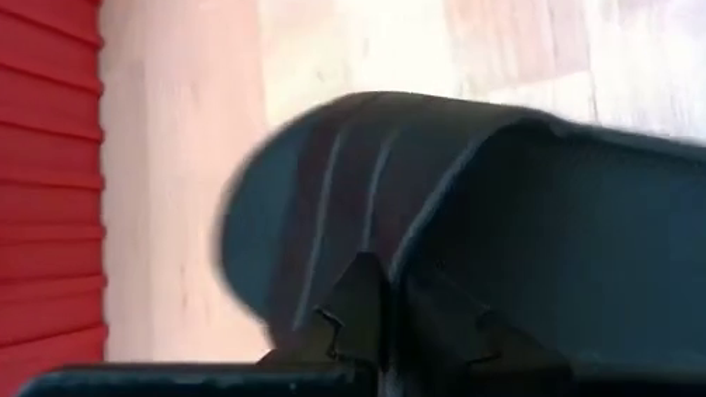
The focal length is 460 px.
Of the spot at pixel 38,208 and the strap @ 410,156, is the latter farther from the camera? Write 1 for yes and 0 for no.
0
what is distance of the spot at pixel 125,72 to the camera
29.6 cm
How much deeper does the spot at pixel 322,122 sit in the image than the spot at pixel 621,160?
2.1 cm
